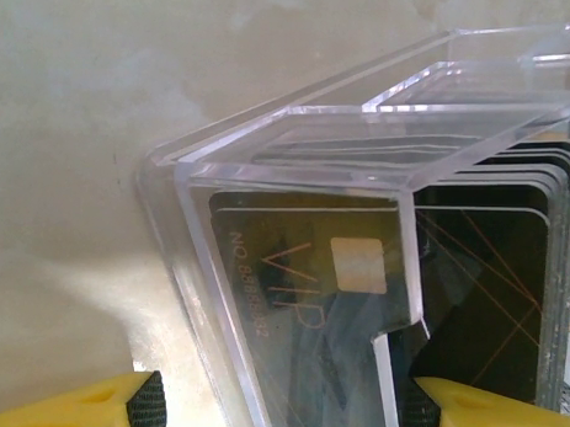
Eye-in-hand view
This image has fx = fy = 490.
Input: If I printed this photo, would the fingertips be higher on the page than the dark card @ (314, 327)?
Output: no
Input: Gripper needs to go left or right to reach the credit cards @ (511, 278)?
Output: right
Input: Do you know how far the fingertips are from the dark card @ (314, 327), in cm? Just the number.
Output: 1.6
